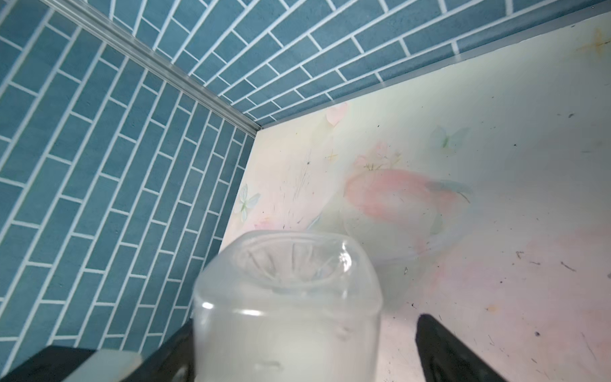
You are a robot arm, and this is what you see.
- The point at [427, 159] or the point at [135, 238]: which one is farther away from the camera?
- It's the point at [135, 238].
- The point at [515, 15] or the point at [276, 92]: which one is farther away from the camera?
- It's the point at [276, 92].
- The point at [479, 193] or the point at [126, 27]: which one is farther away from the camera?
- It's the point at [126, 27].
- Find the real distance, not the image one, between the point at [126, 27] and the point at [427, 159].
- The distance is about 64.2cm.
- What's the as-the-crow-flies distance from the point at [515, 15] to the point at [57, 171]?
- 78.4cm
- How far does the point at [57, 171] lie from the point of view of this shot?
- 44.7cm from the camera.
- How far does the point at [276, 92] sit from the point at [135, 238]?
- Estimated: 46.4cm.
